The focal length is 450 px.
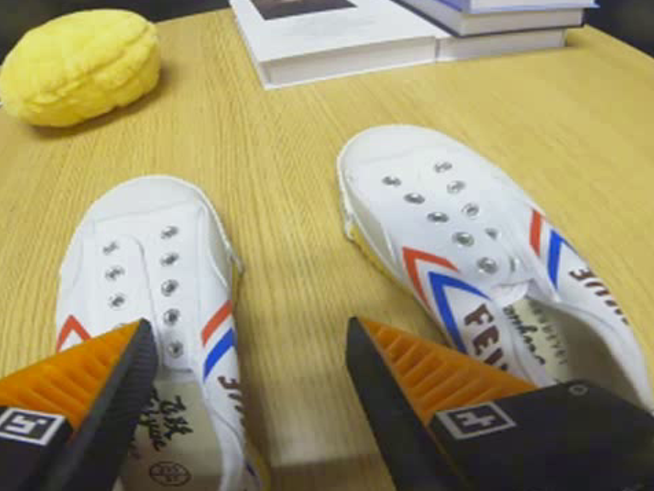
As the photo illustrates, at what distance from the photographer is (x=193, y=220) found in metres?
0.191

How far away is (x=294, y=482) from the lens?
6.14 inches

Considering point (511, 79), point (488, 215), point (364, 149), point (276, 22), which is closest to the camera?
point (488, 215)

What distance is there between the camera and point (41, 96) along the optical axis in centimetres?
28.2

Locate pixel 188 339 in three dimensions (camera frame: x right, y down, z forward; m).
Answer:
(-0.047, 0.039, 0.150)

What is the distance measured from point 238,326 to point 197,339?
0.189 ft

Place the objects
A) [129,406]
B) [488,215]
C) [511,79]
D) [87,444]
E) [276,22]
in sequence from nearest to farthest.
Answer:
[87,444] → [129,406] → [488,215] → [511,79] → [276,22]

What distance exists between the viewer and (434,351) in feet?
0.414

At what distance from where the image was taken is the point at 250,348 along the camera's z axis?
199 mm

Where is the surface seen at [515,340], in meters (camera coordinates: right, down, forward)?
(0.066, 0.039, 0.144)

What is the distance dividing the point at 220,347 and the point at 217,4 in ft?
2.197

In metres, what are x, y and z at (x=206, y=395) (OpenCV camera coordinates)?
(-0.036, 0.057, 0.135)

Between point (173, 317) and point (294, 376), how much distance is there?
0.062 metres

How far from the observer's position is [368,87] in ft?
1.159

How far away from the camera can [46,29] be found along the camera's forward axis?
0.272 meters

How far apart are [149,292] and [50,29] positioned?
288mm

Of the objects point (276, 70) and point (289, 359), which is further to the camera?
point (276, 70)

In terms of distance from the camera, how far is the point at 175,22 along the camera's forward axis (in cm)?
53.4

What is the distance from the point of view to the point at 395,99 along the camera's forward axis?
33.7 cm

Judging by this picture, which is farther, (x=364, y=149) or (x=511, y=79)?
(x=511, y=79)

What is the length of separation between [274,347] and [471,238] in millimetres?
101

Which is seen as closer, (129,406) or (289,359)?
(129,406)

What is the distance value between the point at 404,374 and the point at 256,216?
0.164 meters
